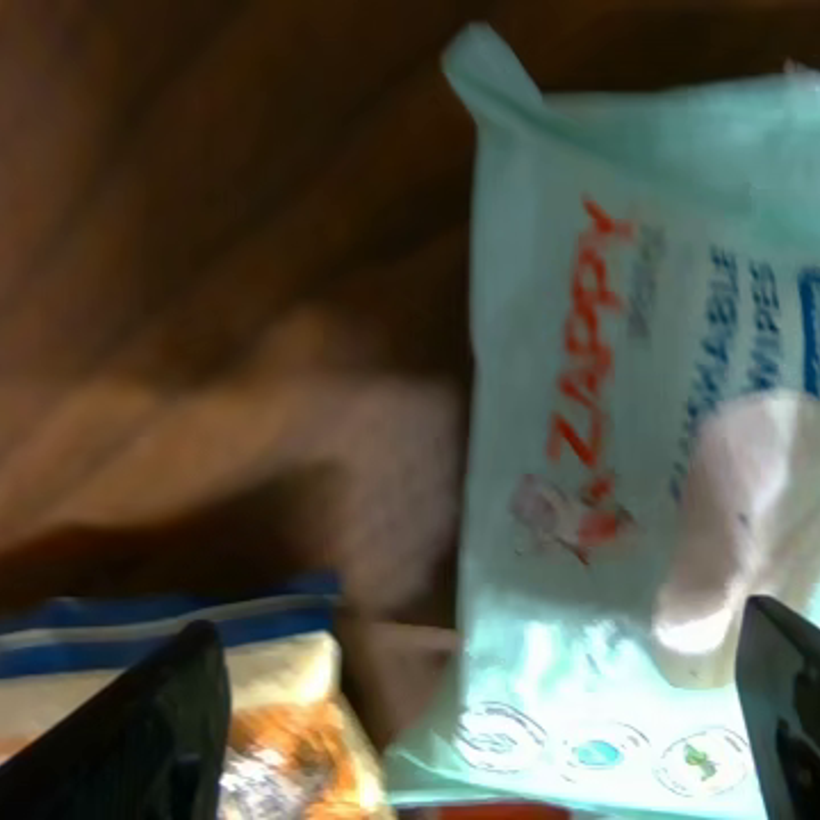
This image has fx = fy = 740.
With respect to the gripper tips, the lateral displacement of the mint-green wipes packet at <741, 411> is 0.035 m to the right.
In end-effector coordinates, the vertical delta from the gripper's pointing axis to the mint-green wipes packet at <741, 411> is 0.032 m up.
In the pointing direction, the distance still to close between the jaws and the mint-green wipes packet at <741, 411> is 0.012 m.
